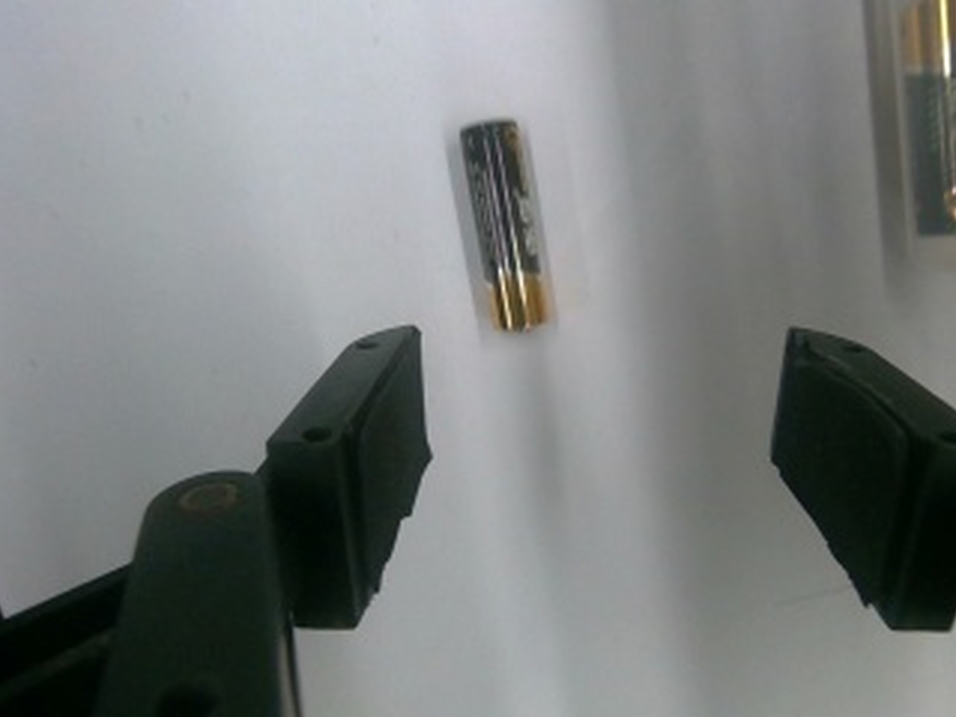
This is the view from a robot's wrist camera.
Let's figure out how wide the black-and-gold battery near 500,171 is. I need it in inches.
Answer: 0.6in or so.
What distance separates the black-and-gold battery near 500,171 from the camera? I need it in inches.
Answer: Roughly 5.9in.
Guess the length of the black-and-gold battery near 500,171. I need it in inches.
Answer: About 1.9in, I think.
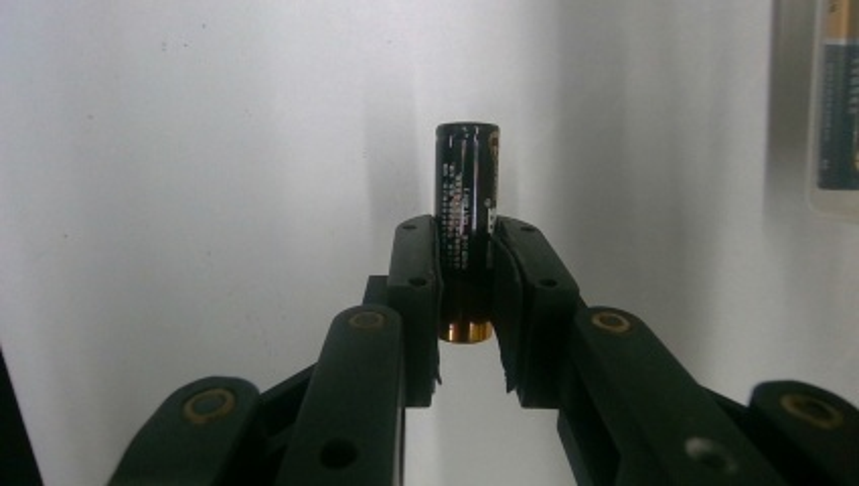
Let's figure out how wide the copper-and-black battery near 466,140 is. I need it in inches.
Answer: 0.5in or so.
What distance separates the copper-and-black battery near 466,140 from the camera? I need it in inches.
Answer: Roughly 3.7in.
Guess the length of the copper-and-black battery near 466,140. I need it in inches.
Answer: About 2.0in, I think.
